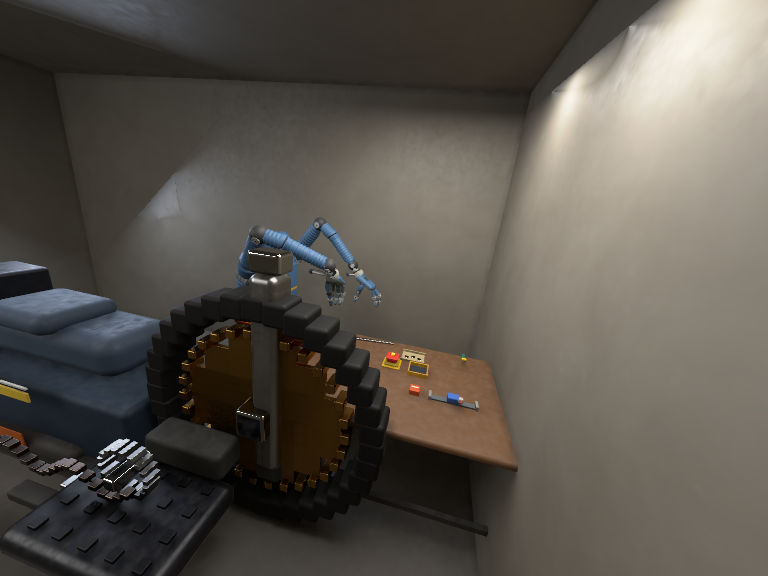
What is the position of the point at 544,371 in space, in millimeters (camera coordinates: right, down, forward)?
(654, 340, 1105)

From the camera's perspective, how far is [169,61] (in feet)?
7.802

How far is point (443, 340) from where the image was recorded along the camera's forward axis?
9.418ft

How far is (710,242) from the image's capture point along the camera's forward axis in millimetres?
519

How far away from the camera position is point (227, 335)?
1.281m

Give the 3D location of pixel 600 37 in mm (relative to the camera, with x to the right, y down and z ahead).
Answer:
(899, -1040, 1126)

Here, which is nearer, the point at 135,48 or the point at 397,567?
the point at 397,567

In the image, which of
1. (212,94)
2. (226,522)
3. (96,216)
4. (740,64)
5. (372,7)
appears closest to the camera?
(740,64)

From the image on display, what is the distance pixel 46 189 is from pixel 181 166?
5.483 feet

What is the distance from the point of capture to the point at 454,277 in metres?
2.671

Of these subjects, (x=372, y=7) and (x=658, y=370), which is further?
(x=372, y=7)

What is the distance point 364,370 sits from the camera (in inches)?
47.26

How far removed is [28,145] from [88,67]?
3.655 feet

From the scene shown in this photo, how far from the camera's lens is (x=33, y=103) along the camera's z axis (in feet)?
9.574

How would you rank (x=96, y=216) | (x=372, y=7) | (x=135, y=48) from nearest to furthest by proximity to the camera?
1. (x=372, y=7)
2. (x=135, y=48)
3. (x=96, y=216)

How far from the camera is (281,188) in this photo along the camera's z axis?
2.809 meters

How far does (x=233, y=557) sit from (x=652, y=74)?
8.533ft

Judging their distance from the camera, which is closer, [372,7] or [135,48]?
[372,7]

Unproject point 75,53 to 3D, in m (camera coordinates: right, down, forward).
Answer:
(-2.783, -2.115, 2.447)

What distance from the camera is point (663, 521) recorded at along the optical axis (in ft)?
1.691

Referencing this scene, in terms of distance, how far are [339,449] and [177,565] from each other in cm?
71.2

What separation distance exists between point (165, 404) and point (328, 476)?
3.153ft

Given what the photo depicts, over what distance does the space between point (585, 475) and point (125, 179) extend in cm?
470.1
